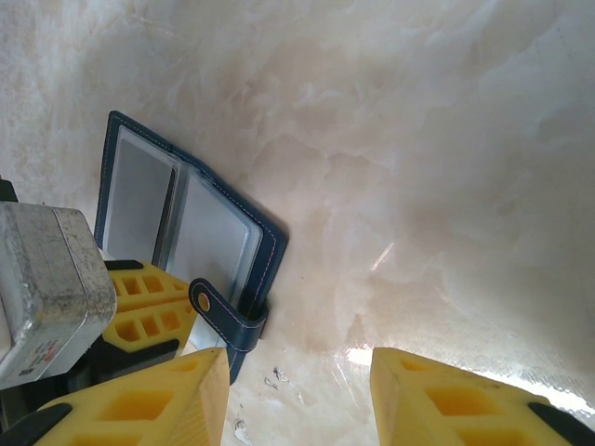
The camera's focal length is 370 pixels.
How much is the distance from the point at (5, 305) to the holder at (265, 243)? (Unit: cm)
9.7
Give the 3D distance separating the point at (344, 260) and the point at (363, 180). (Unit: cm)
3.3
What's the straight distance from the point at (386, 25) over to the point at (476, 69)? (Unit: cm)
3.7
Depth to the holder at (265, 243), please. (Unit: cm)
16.9
